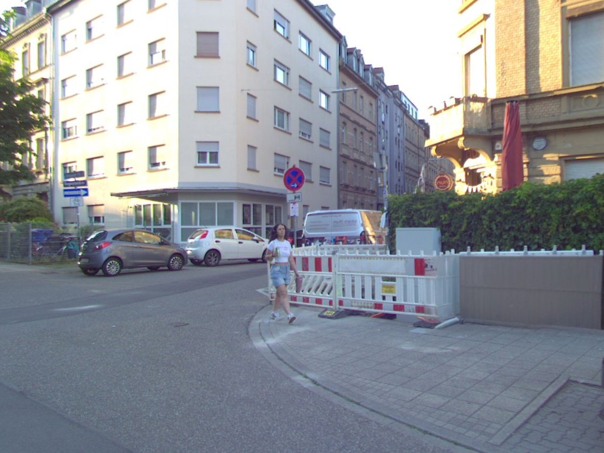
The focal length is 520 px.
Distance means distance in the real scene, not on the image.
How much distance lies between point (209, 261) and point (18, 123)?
28.5ft

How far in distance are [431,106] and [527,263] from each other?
1058 centimetres

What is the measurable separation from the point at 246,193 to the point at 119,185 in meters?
8.98

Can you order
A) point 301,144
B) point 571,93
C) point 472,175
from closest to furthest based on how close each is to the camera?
point 571,93
point 472,175
point 301,144

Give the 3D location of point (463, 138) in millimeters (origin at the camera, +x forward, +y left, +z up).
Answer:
(15292, -4852, 2569)

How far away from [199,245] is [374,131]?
3532 centimetres

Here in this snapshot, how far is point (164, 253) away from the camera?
59.6ft

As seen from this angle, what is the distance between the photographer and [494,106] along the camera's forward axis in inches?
605

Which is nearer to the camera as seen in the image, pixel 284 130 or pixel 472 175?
pixel 472 175

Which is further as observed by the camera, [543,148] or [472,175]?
[472,175]

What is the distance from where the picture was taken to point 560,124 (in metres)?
13.8

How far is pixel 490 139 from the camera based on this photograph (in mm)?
15455

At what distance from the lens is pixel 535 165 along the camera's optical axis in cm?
1450

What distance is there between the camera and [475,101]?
49.4ft

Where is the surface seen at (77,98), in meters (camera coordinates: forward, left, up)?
(35.06, 14.57, 8.14)

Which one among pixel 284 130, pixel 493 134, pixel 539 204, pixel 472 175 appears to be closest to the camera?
pixel 539 204

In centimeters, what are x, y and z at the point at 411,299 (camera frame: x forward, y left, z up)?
(884, -189, -122)

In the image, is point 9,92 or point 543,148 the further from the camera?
point 9,92

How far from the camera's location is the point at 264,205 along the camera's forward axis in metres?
30.1

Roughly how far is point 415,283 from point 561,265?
8.23 ft

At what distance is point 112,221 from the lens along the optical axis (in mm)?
31964

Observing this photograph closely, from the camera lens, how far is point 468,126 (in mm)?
15196

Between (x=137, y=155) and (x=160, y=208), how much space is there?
394 cm
